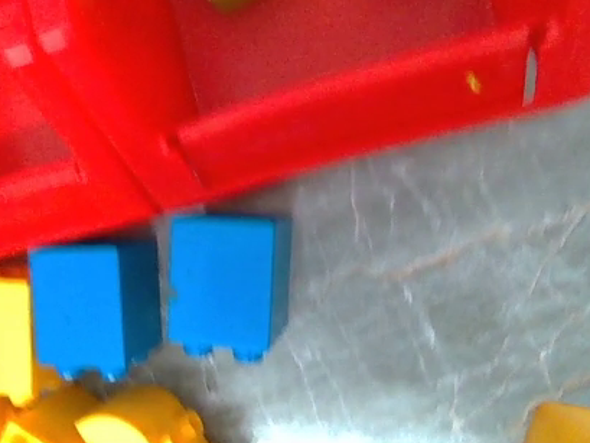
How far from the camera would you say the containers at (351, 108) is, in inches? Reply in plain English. The containers at (351, 108) has a depth from the camera of 5.7 inches.
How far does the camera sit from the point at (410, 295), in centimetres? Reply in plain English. Looking through the camera, the point at (410, 295) is about 18.8 centimetres away.
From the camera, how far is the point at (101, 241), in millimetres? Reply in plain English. The point at (101, 241) is at a depth of 179 millimetres.
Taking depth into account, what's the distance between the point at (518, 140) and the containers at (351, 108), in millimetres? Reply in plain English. The estimated distance from the containers at (351, 108) to the point at (518, 140) is 65 millimetres.
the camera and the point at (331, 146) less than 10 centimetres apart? No
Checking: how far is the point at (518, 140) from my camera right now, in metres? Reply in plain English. Measured from the camera, the point at (518, 140) is 0.180 metres away.
